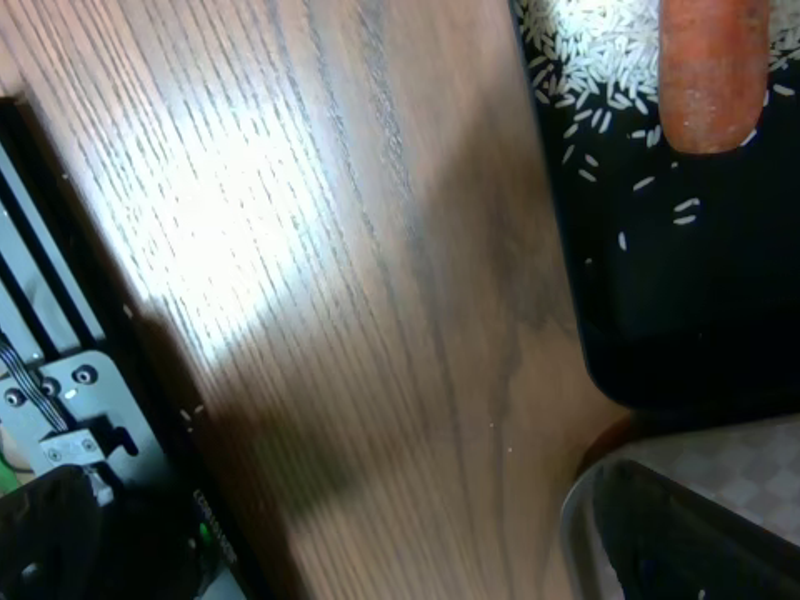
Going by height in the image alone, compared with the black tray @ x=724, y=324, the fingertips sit lower.
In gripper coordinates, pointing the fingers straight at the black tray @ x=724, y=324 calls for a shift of 6 in right and 1 in down.
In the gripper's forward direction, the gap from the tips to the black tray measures 4 in.
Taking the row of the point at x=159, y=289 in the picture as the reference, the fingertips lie below it.
